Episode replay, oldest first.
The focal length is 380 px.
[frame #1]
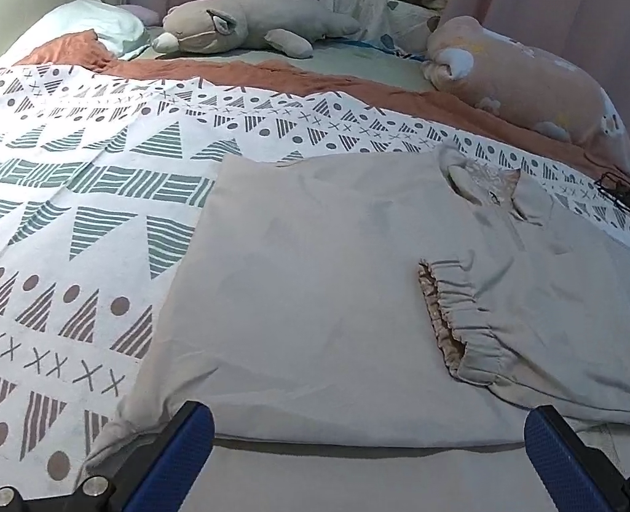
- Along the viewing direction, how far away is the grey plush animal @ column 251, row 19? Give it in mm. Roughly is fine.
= 826
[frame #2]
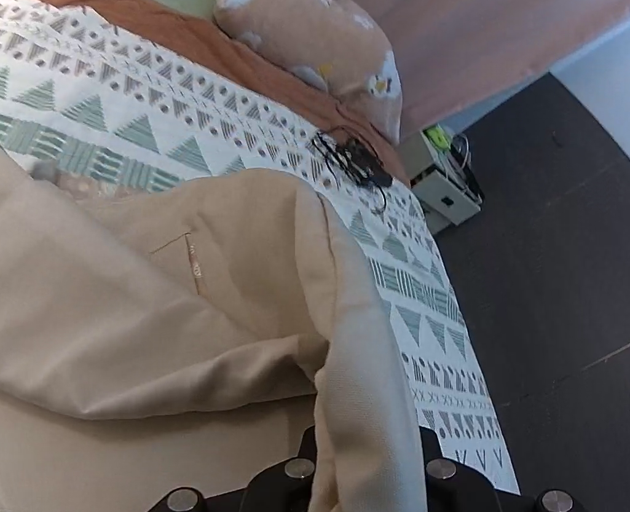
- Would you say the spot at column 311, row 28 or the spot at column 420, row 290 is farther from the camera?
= spot at column 311, row 28
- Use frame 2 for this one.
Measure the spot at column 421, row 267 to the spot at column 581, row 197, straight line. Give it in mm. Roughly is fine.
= 1079
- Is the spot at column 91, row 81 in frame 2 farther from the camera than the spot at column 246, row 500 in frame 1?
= yes
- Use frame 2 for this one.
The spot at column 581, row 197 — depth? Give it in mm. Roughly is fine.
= 1290
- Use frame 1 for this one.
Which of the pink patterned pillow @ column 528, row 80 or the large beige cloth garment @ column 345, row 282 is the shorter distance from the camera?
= large beige cloth garment
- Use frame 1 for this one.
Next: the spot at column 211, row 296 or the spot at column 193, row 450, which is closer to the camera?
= spot at column 193, row 450
